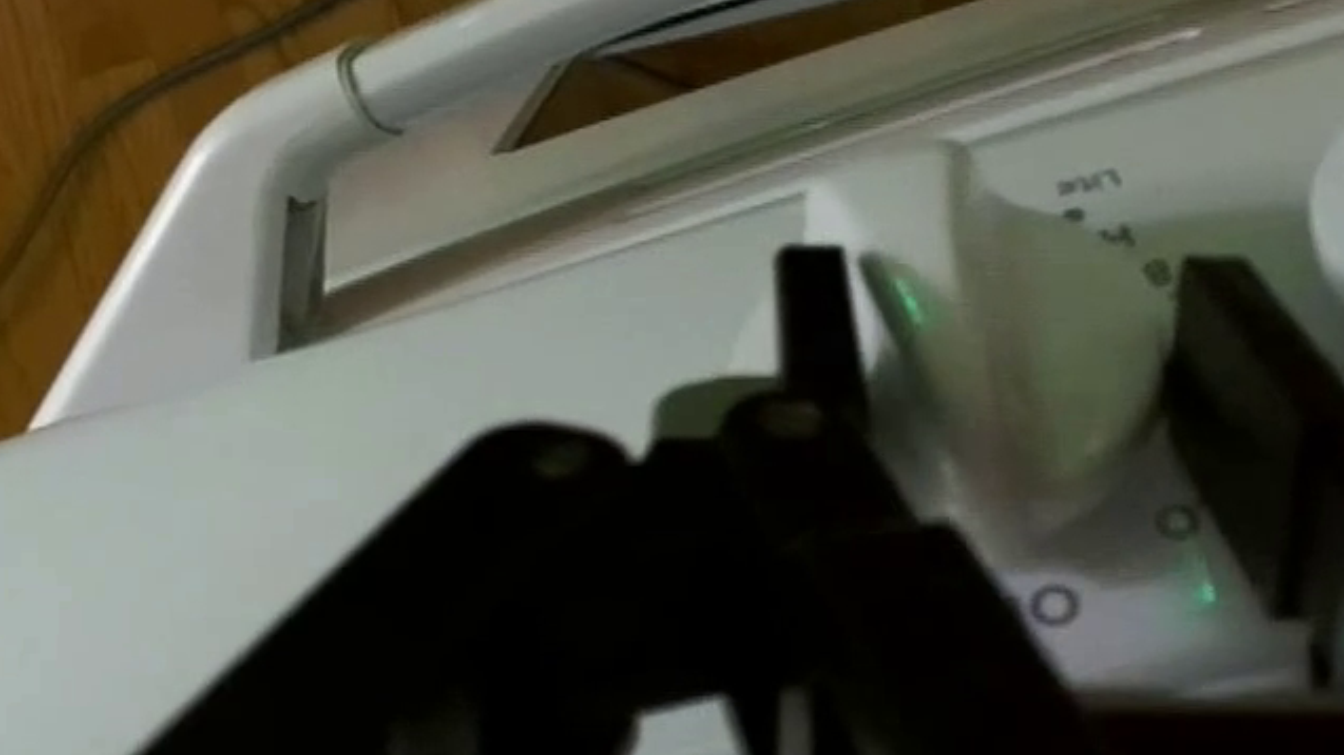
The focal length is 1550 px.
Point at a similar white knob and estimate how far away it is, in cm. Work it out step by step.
Location: (1018, 323)
Opposite edges: (942, 143), (1073, 515)
Size in pixels = sqrt((1073 - 942)^2 + (515 - 143)^2) = 394 px
Physical size ≈ 4.3 cm
Distance from the camera = focal length * physical size / size in pixels = 1550 * 4.3 / 394 = 16.9 cm
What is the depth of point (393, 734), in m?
0.091
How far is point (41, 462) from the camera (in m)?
0.228
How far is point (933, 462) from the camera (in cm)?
15.9
